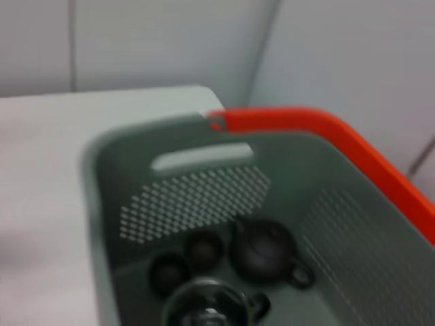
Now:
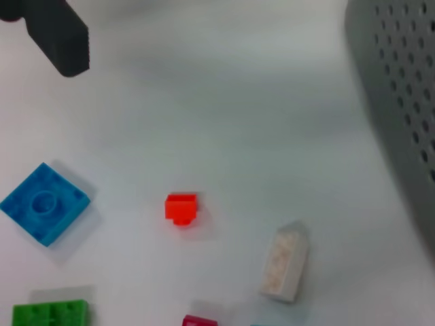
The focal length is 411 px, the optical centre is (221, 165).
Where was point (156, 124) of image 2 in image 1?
out of view
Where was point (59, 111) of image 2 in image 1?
out of view
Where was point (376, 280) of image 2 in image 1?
out of view
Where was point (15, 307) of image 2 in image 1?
out of view
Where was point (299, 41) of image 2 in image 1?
[69, 305]
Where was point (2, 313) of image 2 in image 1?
out of view
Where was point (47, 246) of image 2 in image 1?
out of view
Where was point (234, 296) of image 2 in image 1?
out of view
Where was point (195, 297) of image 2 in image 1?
out of view
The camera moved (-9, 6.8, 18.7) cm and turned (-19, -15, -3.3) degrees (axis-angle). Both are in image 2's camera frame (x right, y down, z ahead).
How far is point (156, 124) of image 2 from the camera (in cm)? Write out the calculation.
In image 1: out of view, so can't triangulate
Depth ≈ 24.2 cm
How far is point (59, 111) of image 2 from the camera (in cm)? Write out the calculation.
In image 1: out of view, so can't triangulate
Depth ≈ 24.6 cm
